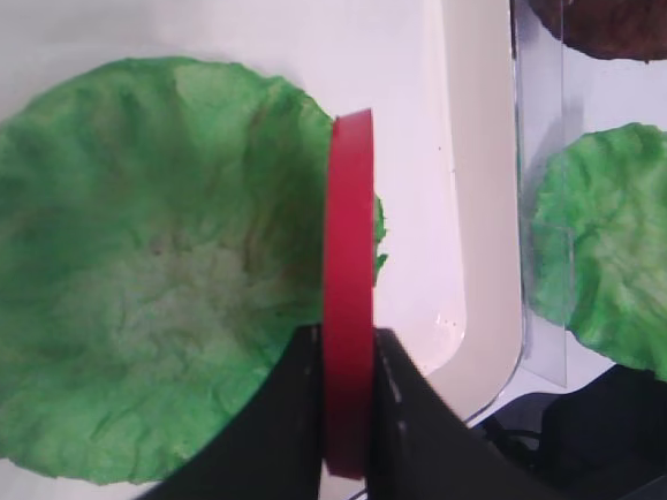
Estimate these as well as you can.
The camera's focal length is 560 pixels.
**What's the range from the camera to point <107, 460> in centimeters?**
15.9 cm.

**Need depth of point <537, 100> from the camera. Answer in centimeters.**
21.3 cm.

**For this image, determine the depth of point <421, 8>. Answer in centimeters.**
19.0 cm.

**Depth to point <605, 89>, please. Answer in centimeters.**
26.3 cm.

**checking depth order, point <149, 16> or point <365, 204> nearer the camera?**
Point <365, 204>.

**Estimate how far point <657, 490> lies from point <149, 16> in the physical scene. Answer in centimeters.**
43.1 cm.

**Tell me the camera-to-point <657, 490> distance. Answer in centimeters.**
39.6 cm.

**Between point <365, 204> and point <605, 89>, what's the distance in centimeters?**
22.0 cm.

